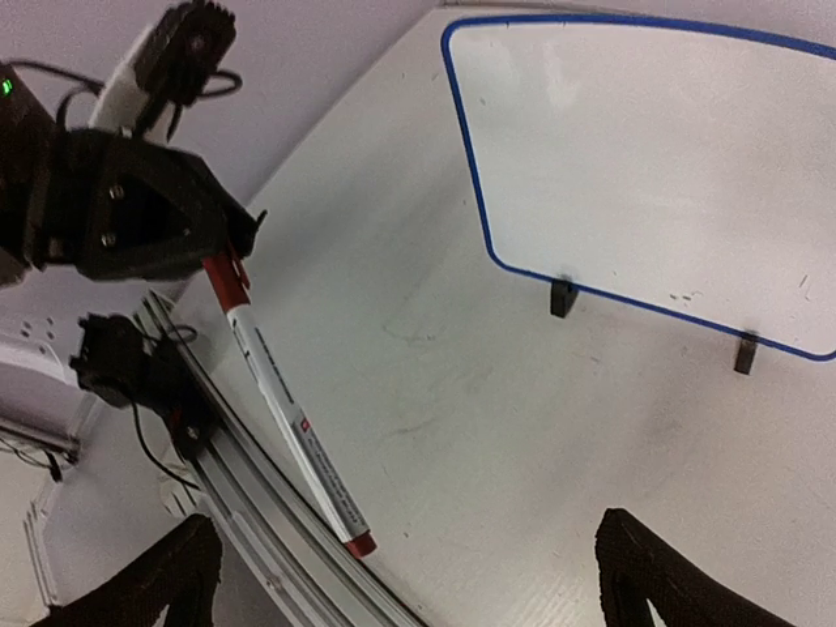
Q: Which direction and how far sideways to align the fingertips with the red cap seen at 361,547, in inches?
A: Left by 0.7 inches.
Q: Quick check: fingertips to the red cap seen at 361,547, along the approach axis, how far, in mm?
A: 30 millimeters.
